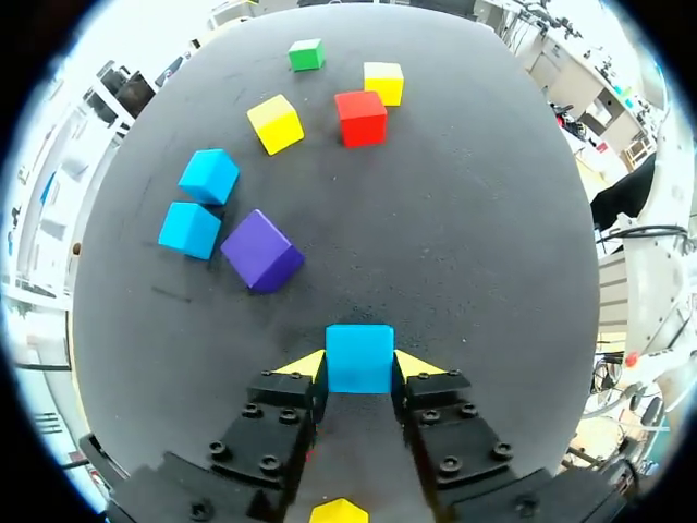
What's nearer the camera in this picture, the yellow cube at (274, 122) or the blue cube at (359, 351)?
The blue cube
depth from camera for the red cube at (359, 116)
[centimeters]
12.3cm
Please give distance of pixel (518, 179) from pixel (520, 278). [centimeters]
8.4cm
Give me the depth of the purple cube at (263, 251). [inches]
4.2in
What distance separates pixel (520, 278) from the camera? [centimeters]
12.9cm
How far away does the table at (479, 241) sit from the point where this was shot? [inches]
5.3in
